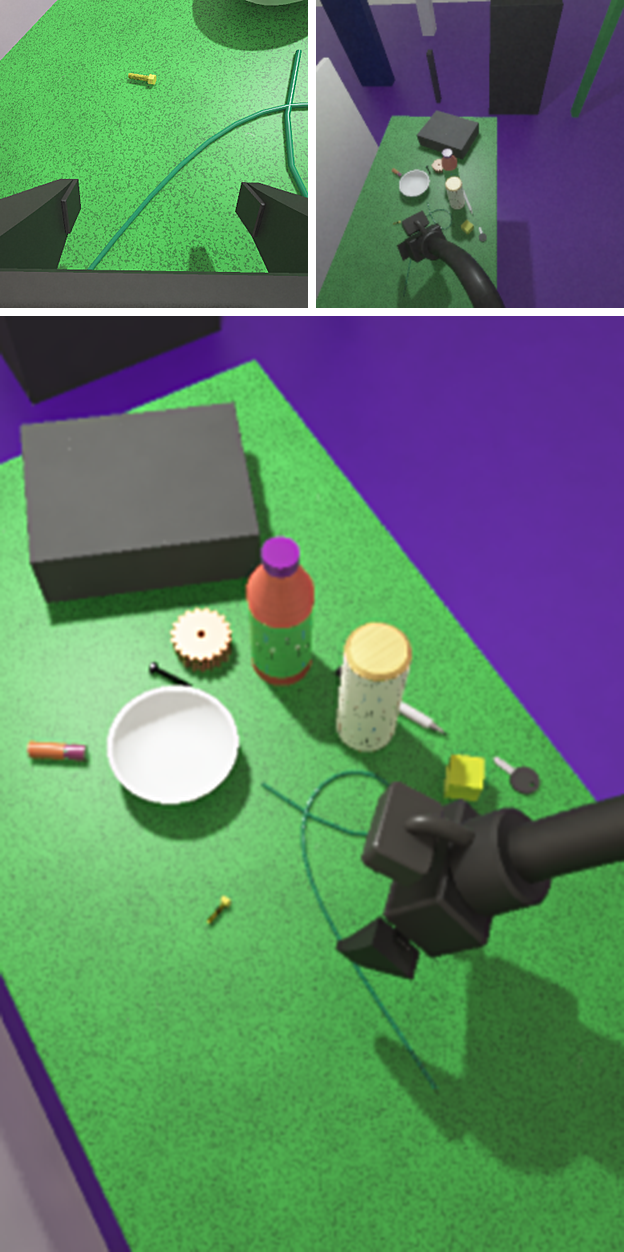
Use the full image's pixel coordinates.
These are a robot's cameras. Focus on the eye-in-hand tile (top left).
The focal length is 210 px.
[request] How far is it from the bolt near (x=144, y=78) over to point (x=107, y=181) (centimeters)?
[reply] They're about 9.4 centimeters apart.
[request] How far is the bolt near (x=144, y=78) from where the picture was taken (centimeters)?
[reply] Depth: 18.6 centimeters.
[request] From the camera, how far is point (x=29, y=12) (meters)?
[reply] Estimated at 0.382 meters.
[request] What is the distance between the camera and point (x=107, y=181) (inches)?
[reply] Around 6.7 inches.
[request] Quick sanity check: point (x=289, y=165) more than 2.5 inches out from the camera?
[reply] yes
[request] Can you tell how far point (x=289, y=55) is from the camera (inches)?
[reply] Looks like 6.7 inches.
